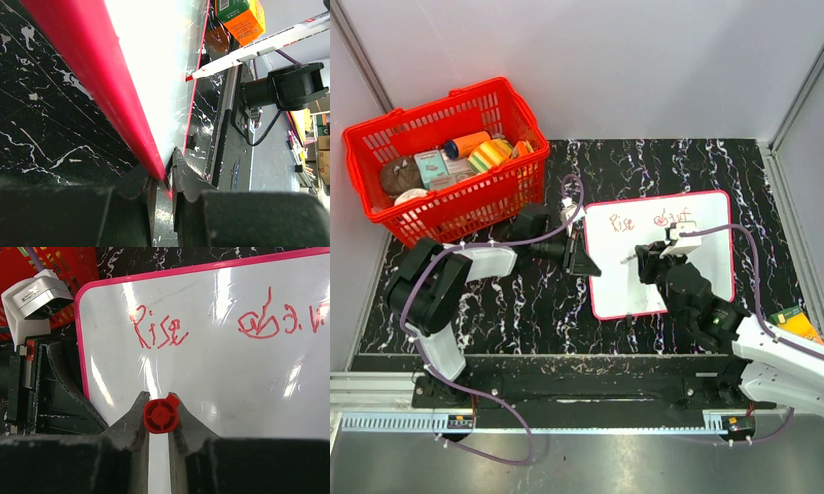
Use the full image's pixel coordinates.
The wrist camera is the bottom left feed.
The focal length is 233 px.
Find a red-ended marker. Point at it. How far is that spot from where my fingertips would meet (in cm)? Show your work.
Where the fingertips would meet: at (160, 400), depth: about 14.9 cm
Red-ended marker: at (161, 416), depth: about 9.2 cm
Ahead = object depth - fingertip depth = 9.2 - 14.9 = -5.7 cm
Right of the fingertips: about 0.1 cm
Down from the fingertips: about -0.1 cm
Distance = sqrt(ahead^2 + right^2 + down^2) = sqrt((-5.7)^2 + 0.1^2 + (-0.1)^2) = 5.7 cm
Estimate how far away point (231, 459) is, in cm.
3.2
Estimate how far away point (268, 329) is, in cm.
20.4
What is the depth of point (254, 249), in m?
0.489
